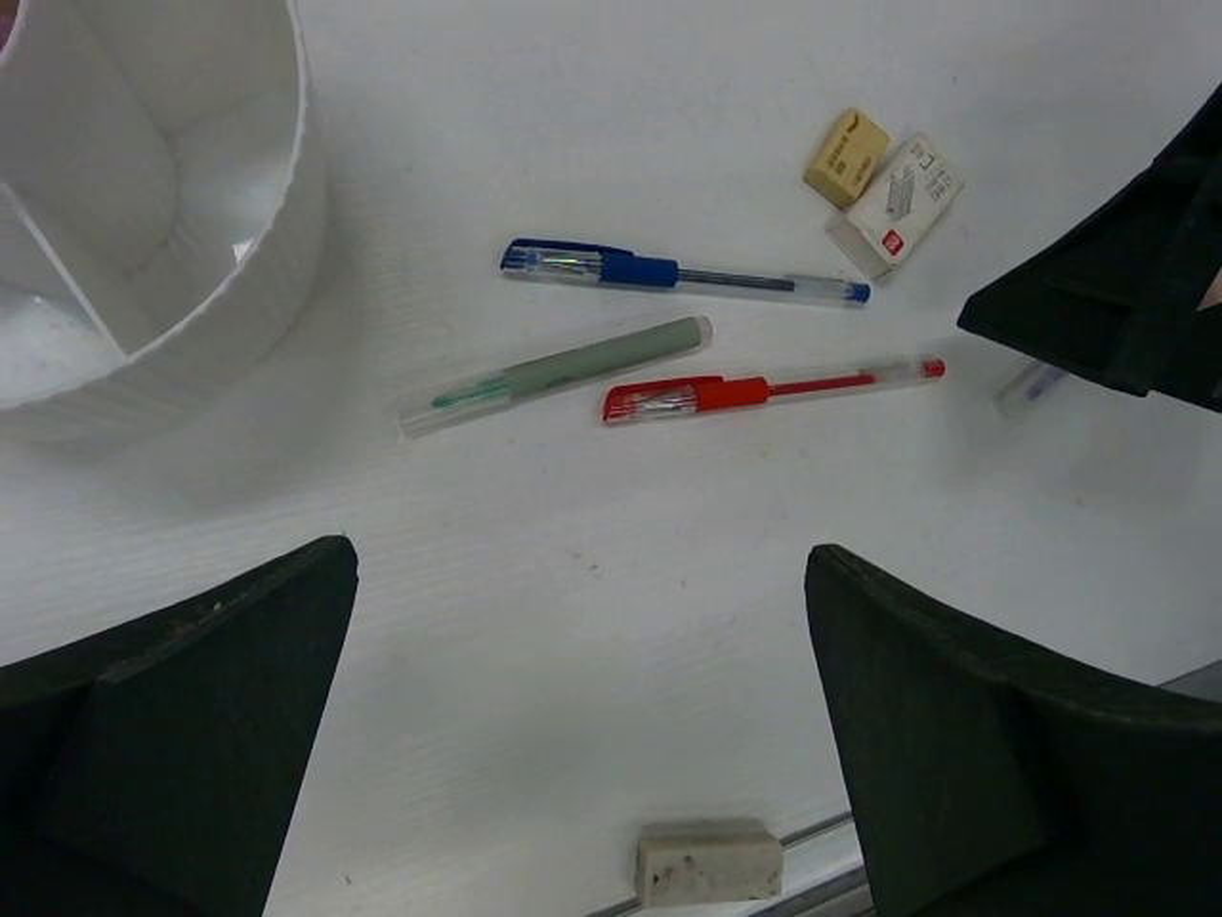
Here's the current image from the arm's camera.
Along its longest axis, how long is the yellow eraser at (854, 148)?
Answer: Roughly 34 millimeters
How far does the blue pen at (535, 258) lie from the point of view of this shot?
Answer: Roughly 263 millimeters
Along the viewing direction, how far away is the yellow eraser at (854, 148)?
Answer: Roughly 293 millimeters
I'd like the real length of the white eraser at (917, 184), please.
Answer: Roughly 56 millimeters
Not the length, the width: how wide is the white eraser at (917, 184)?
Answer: Roughly 30 millimeters
